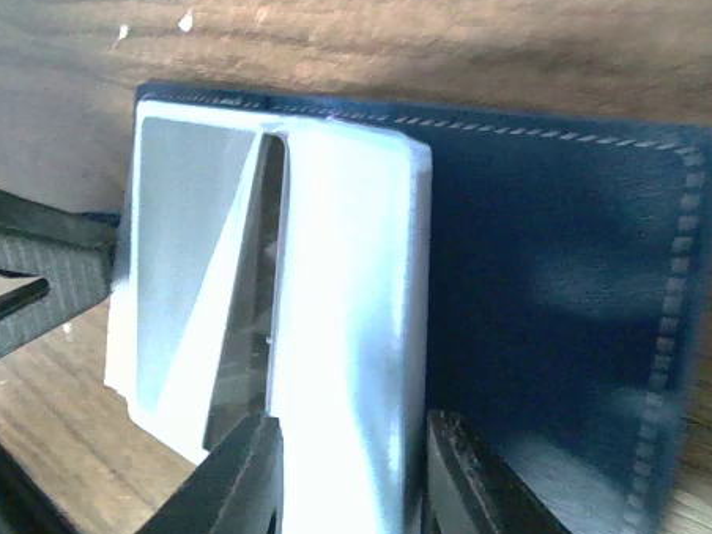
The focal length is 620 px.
- closer: the spot at (470,487) or the spot at (426,68): The spot at (470,487).
- closer: the spot at (282,222) or the spot at (14,153): The spot at (282,222).
- closer: the spot at (29,352) or the spot at (660,411): The spot at (660,411).
- measured depth of the spot at (629,500): 0.103 m.
- distance the spot at (282,222) to the spot at (660,411): 0.080 m.
- Euclidean the spot at (629,500)–the spot at (470,487): 0.046 m.
- point-to-point distance the spot at (426,68)–the spot at (29,352): 0.224 m.
